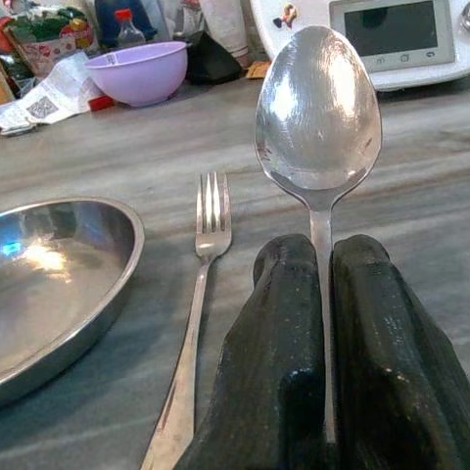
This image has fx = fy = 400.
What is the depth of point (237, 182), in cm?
31.6
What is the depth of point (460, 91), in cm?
41.8
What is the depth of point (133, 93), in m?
0.536
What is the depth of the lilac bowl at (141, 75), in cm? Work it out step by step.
Physical size ≈ 12.2 cm
Edge pixels: (96, 83), (186, 68)
Apparent size = sqrt((186 - 96)^2 + (83 - 68)^2) = 91 px
Depth = focal length * physical size / apparent size = 400 * 12.2 / 91 = 53.6 cm
